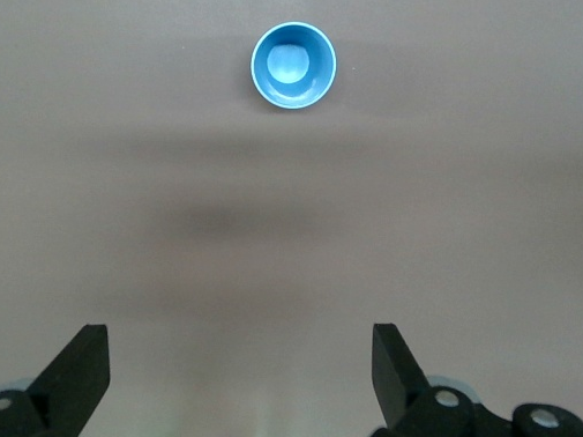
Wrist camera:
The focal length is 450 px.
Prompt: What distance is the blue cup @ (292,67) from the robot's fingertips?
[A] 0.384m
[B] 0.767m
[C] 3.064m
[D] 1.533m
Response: [A] 0.384m

